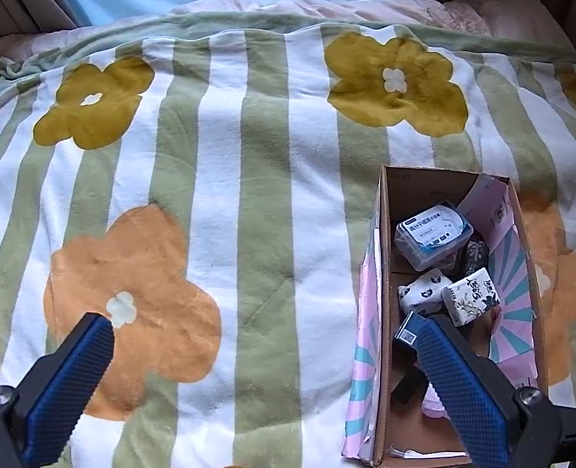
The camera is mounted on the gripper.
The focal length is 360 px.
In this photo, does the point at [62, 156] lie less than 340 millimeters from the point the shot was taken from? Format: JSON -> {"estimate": false}
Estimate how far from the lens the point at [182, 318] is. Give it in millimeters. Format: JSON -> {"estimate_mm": 420}
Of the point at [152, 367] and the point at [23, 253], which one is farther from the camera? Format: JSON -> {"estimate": "point at [23, 253]"}
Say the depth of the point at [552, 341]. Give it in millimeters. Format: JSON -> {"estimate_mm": 351}
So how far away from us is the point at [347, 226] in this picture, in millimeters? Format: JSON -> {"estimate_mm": 470}
